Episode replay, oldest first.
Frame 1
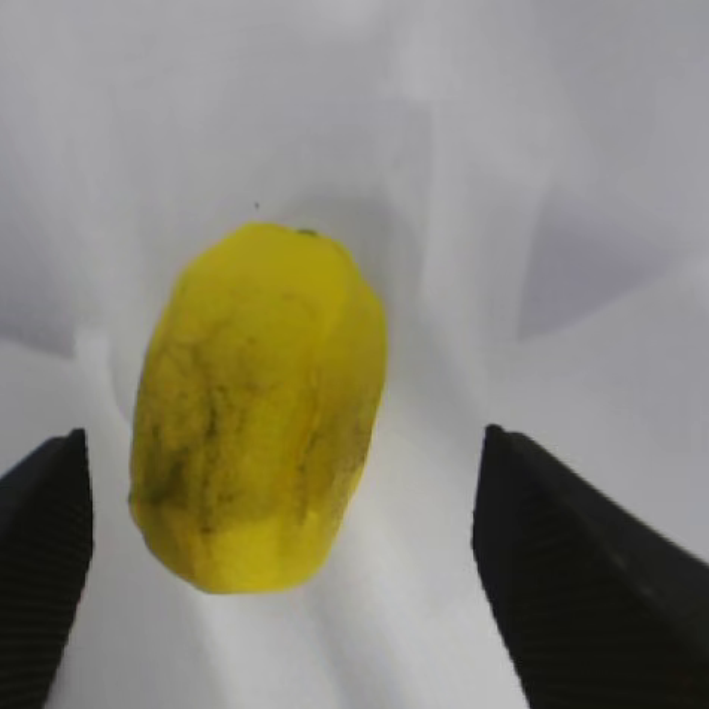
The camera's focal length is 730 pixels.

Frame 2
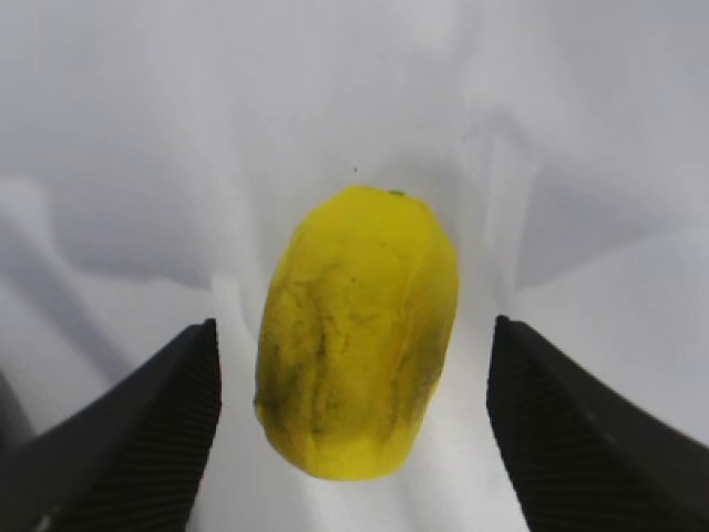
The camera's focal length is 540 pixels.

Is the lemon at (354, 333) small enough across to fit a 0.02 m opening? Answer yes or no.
no

